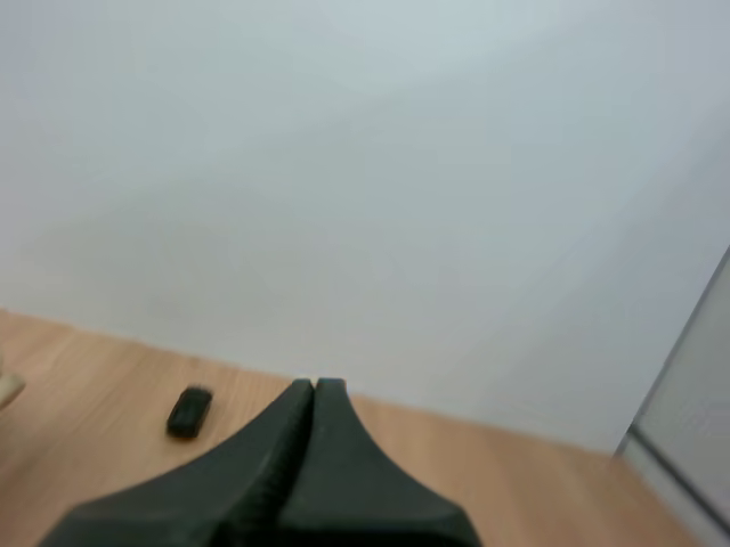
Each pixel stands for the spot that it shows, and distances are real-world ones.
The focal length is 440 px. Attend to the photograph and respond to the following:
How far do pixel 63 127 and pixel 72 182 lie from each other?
5.3 cm

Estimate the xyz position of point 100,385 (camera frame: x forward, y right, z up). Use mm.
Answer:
(409, -249, -101)

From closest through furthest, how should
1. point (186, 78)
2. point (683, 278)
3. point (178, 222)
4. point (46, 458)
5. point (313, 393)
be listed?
point (313, 393) < point (46, 458) < point (186, 78) < point (178, 222) < point (683, 278)

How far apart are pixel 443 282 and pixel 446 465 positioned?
19.0 cm

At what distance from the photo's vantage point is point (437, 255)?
1.554 ft

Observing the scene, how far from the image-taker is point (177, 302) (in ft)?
1.58

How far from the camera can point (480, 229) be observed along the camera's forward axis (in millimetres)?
466

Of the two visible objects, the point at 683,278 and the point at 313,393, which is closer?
the point at 313,393

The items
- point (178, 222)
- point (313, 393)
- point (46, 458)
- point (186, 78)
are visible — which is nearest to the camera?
point (313, 393)

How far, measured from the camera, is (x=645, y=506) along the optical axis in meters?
0.48

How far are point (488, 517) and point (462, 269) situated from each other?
24.1 cm

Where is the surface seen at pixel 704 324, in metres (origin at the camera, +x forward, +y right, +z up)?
(0.499, 0.384, -0.053)

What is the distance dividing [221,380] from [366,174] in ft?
0.87

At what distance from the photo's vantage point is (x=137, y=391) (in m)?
0.42

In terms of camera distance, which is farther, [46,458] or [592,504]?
[592,504]

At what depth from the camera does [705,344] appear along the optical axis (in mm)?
494

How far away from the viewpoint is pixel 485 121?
43.1cm

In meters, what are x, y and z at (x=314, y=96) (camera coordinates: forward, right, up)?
(0.416, -0.051, 0.172)

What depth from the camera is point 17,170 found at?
430mm

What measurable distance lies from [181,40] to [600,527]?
0.60 meters

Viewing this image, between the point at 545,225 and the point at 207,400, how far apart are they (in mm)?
383

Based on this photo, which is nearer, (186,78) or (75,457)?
(75,457)

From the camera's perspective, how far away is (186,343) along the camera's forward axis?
49.6 cm
